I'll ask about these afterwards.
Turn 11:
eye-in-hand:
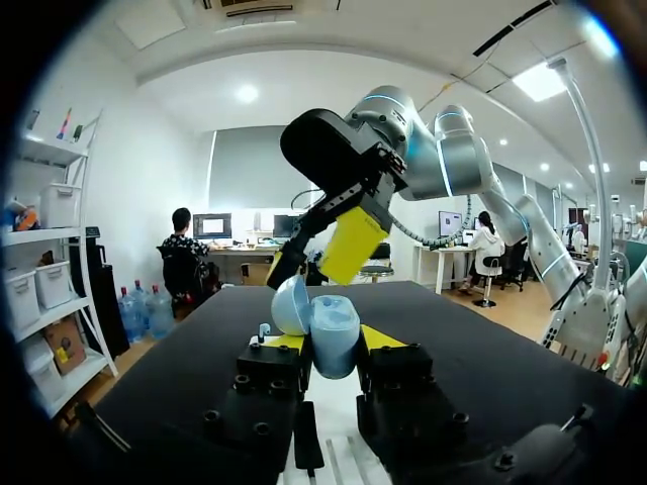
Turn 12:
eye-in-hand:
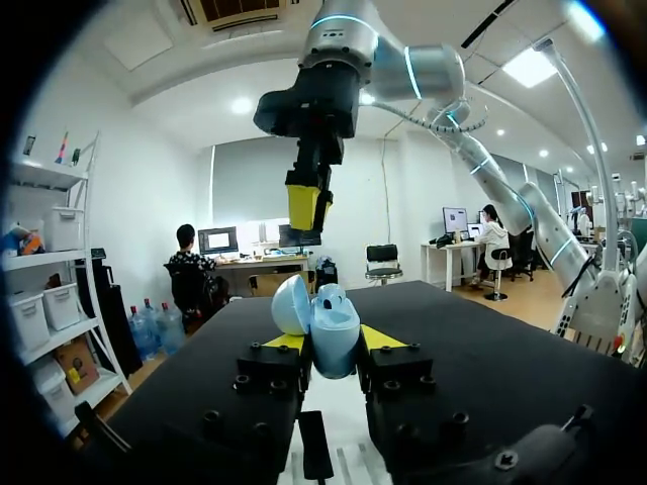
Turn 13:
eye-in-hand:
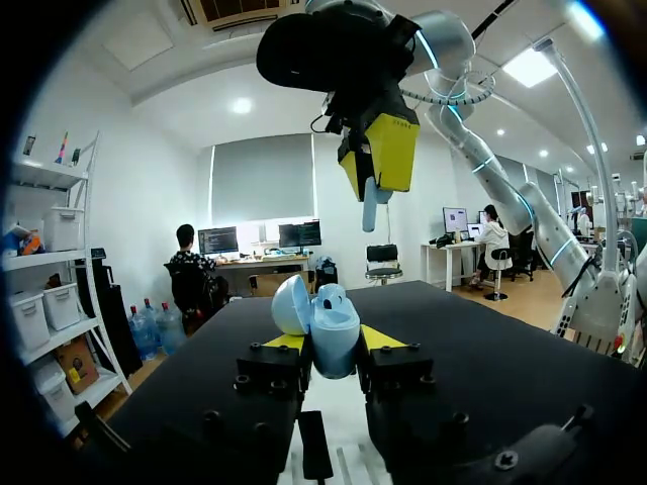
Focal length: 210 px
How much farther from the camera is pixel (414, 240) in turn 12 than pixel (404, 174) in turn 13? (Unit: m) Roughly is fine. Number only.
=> 2.7
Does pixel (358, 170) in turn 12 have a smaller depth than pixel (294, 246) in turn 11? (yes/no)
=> no
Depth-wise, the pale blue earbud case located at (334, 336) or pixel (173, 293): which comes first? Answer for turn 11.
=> pale blue earbud case located at (334, 336)
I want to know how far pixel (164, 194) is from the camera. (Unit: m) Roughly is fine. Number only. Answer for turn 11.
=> 2.0
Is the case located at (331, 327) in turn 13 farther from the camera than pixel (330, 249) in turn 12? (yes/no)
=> no
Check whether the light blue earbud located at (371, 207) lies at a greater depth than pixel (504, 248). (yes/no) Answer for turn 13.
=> no
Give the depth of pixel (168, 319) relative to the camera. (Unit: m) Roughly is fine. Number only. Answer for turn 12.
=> 1.3
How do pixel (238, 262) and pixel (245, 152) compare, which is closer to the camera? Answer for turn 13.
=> pixel (238, 262)
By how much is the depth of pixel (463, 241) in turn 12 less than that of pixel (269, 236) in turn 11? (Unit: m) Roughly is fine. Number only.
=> 0.4
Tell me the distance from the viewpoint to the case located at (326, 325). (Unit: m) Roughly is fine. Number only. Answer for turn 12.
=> 0.1
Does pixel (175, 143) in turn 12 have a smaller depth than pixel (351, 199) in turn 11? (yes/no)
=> no
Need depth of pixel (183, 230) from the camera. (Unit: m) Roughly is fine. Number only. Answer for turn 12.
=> 1.7
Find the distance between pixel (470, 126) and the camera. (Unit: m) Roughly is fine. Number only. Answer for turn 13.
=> 2.3
